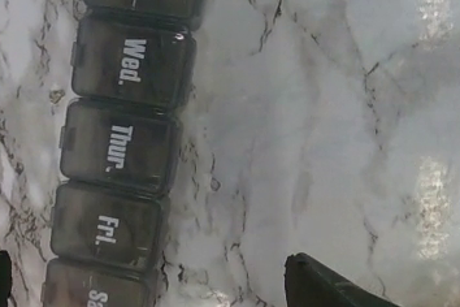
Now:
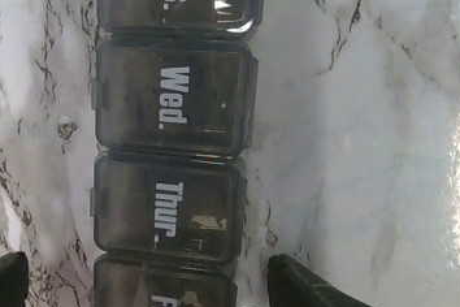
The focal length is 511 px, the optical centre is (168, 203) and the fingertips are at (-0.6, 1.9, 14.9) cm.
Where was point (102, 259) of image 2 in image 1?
[64, 184]
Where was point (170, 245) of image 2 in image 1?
[118, 175]
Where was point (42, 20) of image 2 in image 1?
[42, 8]
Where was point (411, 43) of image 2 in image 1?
[317, 33]
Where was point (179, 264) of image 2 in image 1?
[124, 191]
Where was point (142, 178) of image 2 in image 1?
[102, 121]
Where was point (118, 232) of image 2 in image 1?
[79, 163]
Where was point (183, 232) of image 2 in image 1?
[129, 165]
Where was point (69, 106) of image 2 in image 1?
[59, 76]
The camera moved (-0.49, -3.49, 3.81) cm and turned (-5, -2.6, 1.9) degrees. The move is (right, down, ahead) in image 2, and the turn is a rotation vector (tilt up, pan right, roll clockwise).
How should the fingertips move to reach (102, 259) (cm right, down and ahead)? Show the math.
Match in image 1: (64, 184)
Lens distortion: small
With the camera's turn undone = (64, 184) rotated by (5, 2.6, -1.9) degrees = (86, 143)
Shift in y = 143 - 259 = -116 px
Pixels from centre = 143 - 203 = -60 px
Depth = (focal length · move down - pixels from centre · move ahead) / shift = (511 · (-3.49) - (-60) · 3.81) / (-116) = (-1783.39 - (-228.6)) / (-116) = -1554.79 / (-116) = 13.4 cm
Right of the camera = (x - centre x) · depth / focal length = (102 - 168) · 13.4 / 511 = -1.7 cm
Down from the camera = (y - centre y) · depth / focal length = (259 - 203) · 13.4 / 511 = 1.5 cm
Offset = (right, down, depth) - fingertips = (-1.7, 1.5, 13.4) - (-0.6, 1.9, 14.9) = (-1.1, -0.4, -1.5) cm
Between the fingers? maybe
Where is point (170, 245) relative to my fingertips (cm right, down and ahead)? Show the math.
Match in image 1: (118, 175)
Lens distortion: small
With the camera's turn undone = (118, 175) rotated by (5, 2.6, -1.9) degrees = (139, 131)
Shift in y = 131 - 245 = -114 px
Pixels from centre = 131 - 203 = -72 px
Depth = (focal length · move down - pixels from centre · move ahead) / shift = (511 · (-3.49) - (-72) · 3.81) / (-114) = (-1783.39 - (-274.32)) / (-114) = -1509.07 / (-114) = 13.2 cm
Right of the camera = (x - centre x) · depth / focal length = (170 - 168) · 13.2 / 511 = 0.1 cm
Down from the camera = (y - centre y) · depth / focal length = (245 - 203) · 13.2 / 511 = 1.1 cm
Offset = (right, down, depth) - fingertips = (0.1, 1.1, 13.2) - (-0.6, 1.9, 14.9) = (0.7, -0.8, -1.7) cm
Between the fingers? no
